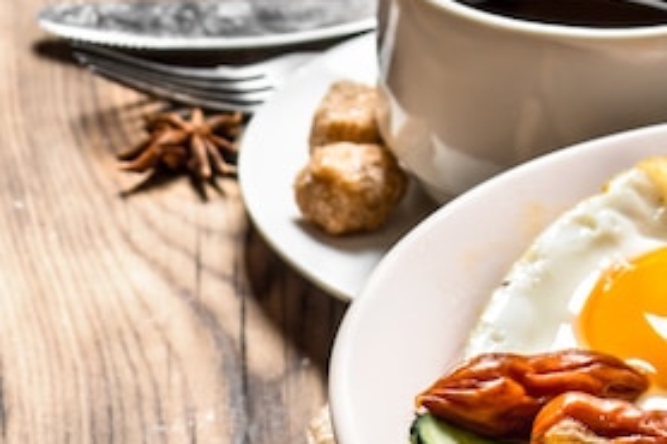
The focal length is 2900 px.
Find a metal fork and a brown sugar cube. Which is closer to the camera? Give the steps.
Metal fork: pixel (195, 78), depth ~ 71.9 cm
Brown sugar cube: pixel (349, 188), depth ~ 64.0 cm
Depths: 64.0 < 71.9
Closer: brown sugar cube
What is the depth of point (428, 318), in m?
0.578
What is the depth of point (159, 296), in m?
0.663
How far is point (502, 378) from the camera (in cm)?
55.4
